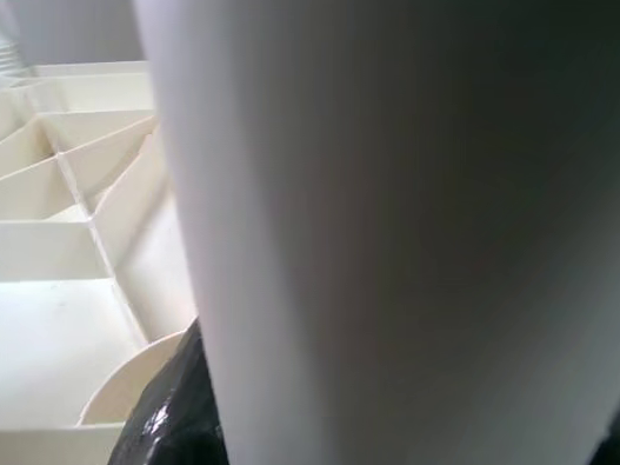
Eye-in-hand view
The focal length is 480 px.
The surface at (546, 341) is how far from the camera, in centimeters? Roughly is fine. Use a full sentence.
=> From the lens, the surface at (546, 341) is about 5 centimeters away.
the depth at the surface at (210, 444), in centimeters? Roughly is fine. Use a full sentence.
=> From the lens, the surface at (210, 444) is about 6 centimeters away.
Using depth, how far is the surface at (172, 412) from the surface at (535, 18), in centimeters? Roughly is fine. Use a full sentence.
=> The vector from the surface at (172, 412) to the surface at (535, 18) has a length of 6 centimeters.
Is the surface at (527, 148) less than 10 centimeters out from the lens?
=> Yep
